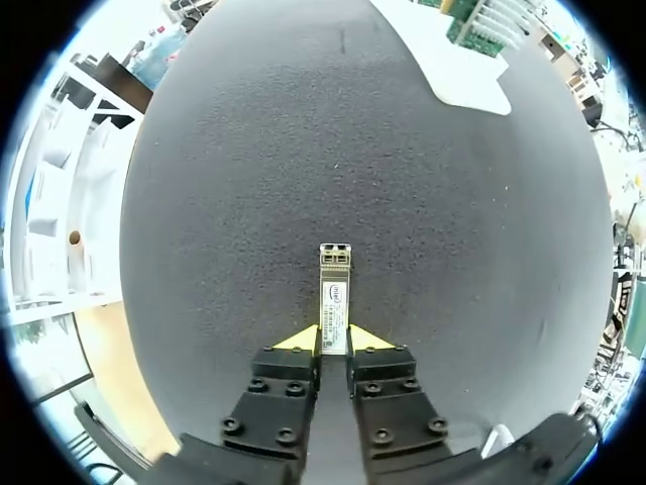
what is distance of the optical module at pixel [334, 287] to the camera
A. 14.9 centimeters
B. 10.6 centimeters
B
How far is the spot at pixel [407, 307] from where the picture was taken?
A. 20.5 centimeters
B. 10.6 centimeters
B
Report the point-to-point distance between the spot at pixel [201, 276] and the optical module at pixel [334, 287].
A. 1.5 centimeters
B. 4.6 centimeters
C. 7.9 centimeters
D. 2.6 centimeters
C
